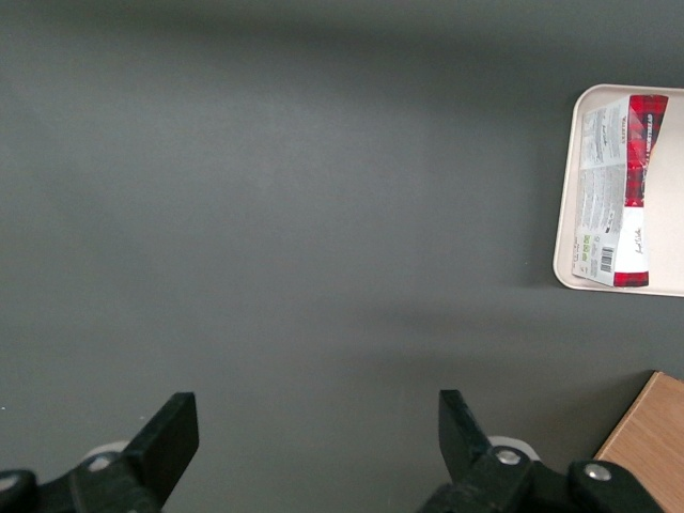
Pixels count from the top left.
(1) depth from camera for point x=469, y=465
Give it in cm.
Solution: Around 11.1 cm.
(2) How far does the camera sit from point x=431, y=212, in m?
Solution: Point x=431, y=212 sits about 0.560 m away.
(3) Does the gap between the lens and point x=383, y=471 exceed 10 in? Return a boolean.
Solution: true
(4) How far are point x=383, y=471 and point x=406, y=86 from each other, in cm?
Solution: Looks like 54.9 cm.
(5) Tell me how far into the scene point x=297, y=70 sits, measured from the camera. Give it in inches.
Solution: Approximately 21.3 in.
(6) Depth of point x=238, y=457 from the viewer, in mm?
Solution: Estimated at 622 mm.
